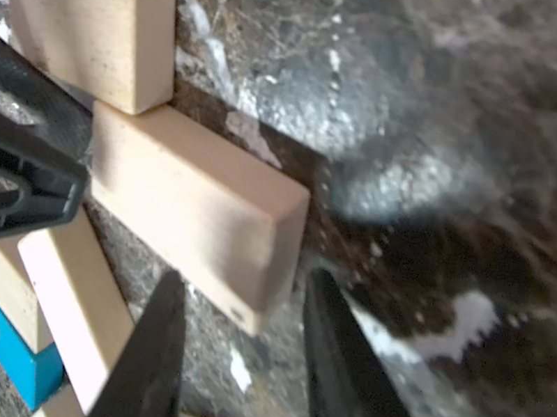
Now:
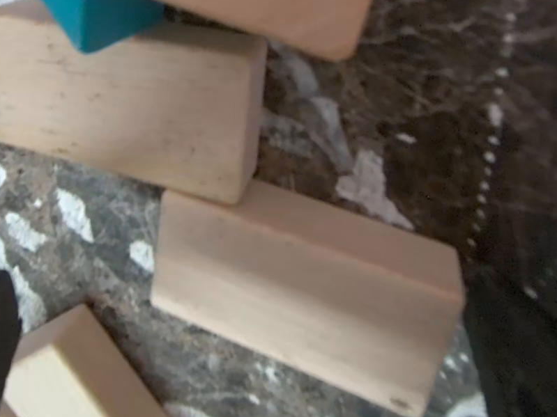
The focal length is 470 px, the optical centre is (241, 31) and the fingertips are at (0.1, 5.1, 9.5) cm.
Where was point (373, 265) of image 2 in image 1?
[215, 181]
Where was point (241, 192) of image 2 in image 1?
[139, 106]
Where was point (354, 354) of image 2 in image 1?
[212, 263]
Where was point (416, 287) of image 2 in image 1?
[245, 206]
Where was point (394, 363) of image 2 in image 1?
[234, 276]
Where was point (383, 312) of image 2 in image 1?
[223, 225]
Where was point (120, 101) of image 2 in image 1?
[68, 26]
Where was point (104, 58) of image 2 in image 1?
out of view
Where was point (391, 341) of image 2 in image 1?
[231, 255]
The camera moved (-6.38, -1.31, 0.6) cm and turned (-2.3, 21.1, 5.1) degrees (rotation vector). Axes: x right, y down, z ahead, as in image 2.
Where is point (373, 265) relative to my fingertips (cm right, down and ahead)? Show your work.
Same point in image 1: (215, 181)
Lens distortion: small
Corrected for the turn = (215, 181) rotated by (2.3, -21.1, -5.1) degrees = (45, 183)
Shift in x = 45 − 373 = -328 px
Pixels from centre = 45 − 241 = -196 px
Depth = (focal length × move right − pixels from centre × move ahead) / shift = (470 × (-6.38) − (-196) × 0.6) / (-328) = (-2998.6 − (-117.6)) / (-328) = -2881 / (-328) = 8.8 cm
Right of the camera ≈ 2.5 cm
Down from the camera ≈ 4.1 cm
From the fingertips = (right, down, depth) − fingertips = (2.5, 4.1, 8.8) − (0.1, 5.1, 9.5) = (2.4, -1.0, -0.7) cm
Would closing now pinch that exact spot? maybe
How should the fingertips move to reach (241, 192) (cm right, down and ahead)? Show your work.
Same point in image 1: (139, 106)
Lens distortion: small
Corrected for the turn = (139, 106) rotated by (2.3, -21.1, -5.1) degrees = (-58, 116)
Shift in x = -58 − 241 = -299 px
Pixels from centre = -58 − 241 = -299 px
Depth = (focal length × move right − pixels from centre × move ahead) / shift = (470 × (-6.38) − (-299) × 0.6) / (-299) = (-2998.6 − (-179.4)) / (-299) = -2819.2 / (-299) = 9.4 cm
Right of the camera ≈ 0.0 cm
Down from the camera ≈ 3.0 cm
From the fingertips = (right, down, depth) − fingertips = (0.0, 3.0, 9.4) − (0.1, 5.1, 9.5) = (-0.1, -2.1, -0.1) cm
Would closing now pinch that exact spot? no
